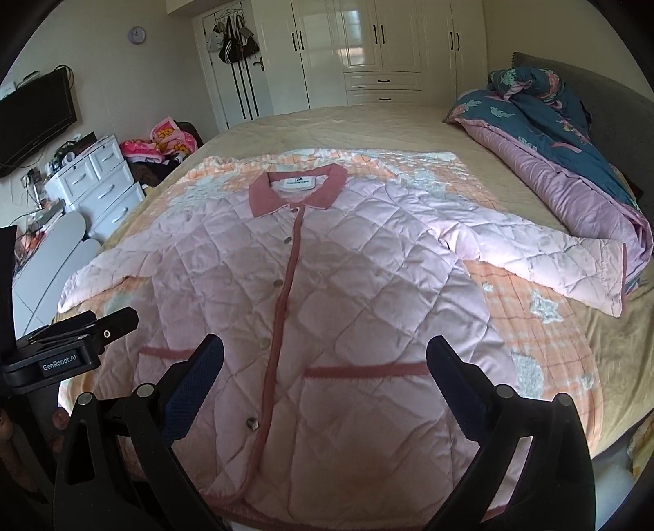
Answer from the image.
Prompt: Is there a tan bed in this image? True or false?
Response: True.

